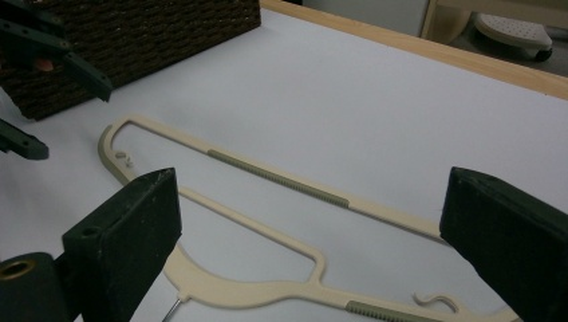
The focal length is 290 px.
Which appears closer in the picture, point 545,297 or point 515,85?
point 545,297

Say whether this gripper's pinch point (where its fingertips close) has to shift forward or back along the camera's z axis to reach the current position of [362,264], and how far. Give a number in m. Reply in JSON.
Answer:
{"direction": "forward", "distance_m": 0.096}

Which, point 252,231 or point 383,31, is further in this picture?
point 383,31

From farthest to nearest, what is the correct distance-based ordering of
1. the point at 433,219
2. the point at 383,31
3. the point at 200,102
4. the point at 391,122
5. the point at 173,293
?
the point at 383,31
the point at 200,102
the point at 391,122
the point at 433,219
the point at 173,293

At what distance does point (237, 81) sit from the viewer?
39.2 centimetres

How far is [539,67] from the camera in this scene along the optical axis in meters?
1.422

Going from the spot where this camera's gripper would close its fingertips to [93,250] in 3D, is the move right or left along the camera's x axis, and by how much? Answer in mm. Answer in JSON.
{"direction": "left", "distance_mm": 46}

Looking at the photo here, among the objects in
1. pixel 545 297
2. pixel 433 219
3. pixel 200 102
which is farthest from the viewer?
pixel 200 102

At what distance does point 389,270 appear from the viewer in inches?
8.04

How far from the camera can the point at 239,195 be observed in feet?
0.853

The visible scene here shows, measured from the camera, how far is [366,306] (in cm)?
18.8

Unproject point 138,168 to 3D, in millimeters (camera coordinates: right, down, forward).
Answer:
(-145, 8, 291)

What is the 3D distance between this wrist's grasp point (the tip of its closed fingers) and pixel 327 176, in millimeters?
158

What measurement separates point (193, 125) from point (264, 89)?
0.103 metres

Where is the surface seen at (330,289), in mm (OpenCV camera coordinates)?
(32, 87, 197)

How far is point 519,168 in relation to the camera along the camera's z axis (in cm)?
25.8

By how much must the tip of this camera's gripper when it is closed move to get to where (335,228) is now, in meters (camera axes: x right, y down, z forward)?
(0.032, 0.047, 0.118)

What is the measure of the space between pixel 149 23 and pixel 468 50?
175.8 cm

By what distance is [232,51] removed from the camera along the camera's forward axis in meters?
0.454

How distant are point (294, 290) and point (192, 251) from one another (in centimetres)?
8.4

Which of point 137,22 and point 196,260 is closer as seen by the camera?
point 196,260

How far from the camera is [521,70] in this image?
39.7cm

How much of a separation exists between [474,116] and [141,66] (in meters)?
0.419

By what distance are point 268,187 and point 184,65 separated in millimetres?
273

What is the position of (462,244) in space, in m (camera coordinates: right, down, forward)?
(0.052, 0.024, 0.084)

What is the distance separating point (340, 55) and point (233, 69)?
0.512ft

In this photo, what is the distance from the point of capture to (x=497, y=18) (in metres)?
1.563
